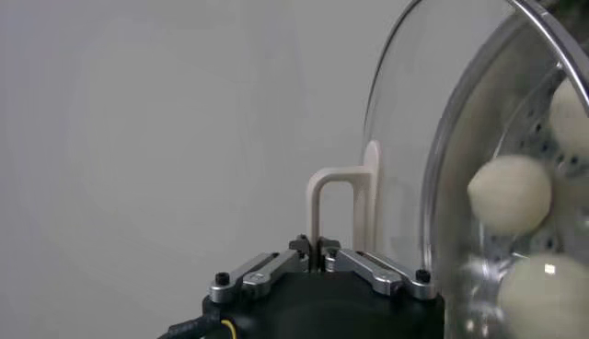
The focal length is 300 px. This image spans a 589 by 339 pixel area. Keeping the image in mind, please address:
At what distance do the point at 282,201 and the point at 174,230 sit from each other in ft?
0.667

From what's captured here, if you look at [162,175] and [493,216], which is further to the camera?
[162,175]

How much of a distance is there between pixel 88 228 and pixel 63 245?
0.198 feet

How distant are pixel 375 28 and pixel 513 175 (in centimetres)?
34.0

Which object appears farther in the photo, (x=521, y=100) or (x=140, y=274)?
(x=140, y=274)

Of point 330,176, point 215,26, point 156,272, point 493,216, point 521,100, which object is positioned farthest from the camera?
point 156,272

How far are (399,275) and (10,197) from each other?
701 millimetres

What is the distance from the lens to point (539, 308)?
22.2cm

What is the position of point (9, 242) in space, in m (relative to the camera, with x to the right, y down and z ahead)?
(-0.535, 0.130, 0.558)

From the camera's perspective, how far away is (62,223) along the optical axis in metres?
0.551

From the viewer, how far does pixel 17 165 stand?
0.546 m

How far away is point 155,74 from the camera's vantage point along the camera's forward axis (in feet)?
1.716

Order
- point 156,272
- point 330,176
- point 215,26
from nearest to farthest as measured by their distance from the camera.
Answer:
point 330,176 → point 215,26 → point 156,272

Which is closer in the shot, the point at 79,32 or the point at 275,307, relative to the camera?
the point at 275,307

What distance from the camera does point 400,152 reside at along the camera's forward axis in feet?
1.716

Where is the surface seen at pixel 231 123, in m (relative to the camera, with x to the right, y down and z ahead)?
(-0.114, -0.084, 0.524)

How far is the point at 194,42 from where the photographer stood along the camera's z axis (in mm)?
516

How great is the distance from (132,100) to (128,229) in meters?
0.232

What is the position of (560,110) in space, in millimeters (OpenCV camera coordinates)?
(190, -45, 215)

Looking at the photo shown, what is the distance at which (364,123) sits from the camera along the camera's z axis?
51.9 cm

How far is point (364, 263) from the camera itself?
175 mm

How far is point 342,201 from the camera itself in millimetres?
531

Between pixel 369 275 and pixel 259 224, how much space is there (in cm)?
39.3
